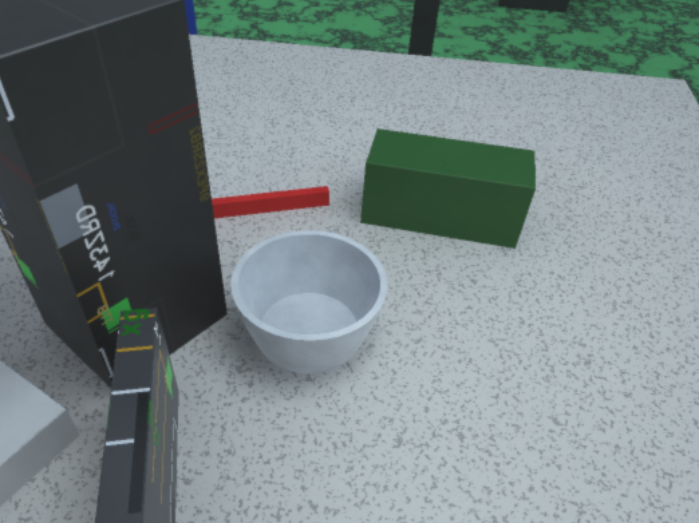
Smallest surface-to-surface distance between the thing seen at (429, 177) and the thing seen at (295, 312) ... 3.3 inches
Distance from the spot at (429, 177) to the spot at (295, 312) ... 6.2 inches
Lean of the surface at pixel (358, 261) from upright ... 11°
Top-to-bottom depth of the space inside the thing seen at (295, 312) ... 2.0 inches
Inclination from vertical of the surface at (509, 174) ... 90°
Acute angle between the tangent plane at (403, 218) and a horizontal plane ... 90°
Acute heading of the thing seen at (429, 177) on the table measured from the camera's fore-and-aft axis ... 81°
